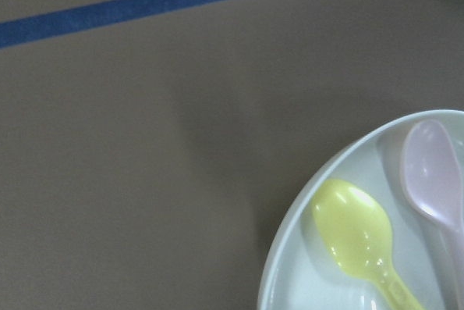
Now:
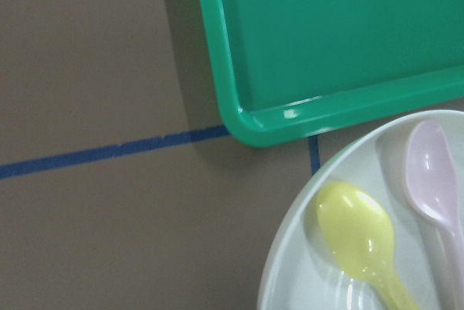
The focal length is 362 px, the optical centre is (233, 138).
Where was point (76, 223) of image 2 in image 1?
[252, 89]
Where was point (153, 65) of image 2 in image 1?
out of view
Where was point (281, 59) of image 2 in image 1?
out of view
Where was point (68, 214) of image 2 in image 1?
[240, 74]
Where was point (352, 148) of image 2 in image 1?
moved
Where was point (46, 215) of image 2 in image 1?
[210, 76]
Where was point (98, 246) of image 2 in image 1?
[285, 124]
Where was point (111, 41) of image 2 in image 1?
out of view
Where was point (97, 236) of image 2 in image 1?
[282, 110]
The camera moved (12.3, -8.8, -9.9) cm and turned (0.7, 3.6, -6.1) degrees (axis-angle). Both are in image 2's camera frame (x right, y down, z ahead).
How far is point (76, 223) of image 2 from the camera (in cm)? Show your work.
Same point in image 1: (252, 89)
Lens distortion: small
Without the rotation = (252, 89) rotated by (-0.7, -3.6, 6.1) degrees = (234, 95)
Parallax in x = 234 - 76 = 158 px
Pixels from centre = 234 - 233 = 1 px
Depth = (focal length * move right - pixels from centre * move ahead) / parallax = (362 * 12.3 - 1 * (-9.9)) / 158 = (4452.6 - (-9.9)) / 158 = 4462.5 / 158 = 28.2 cm
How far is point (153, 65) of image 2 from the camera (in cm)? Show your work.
Same point in image 1: out of view, so can't triangulate
Estimated depth: about 28.4 cm
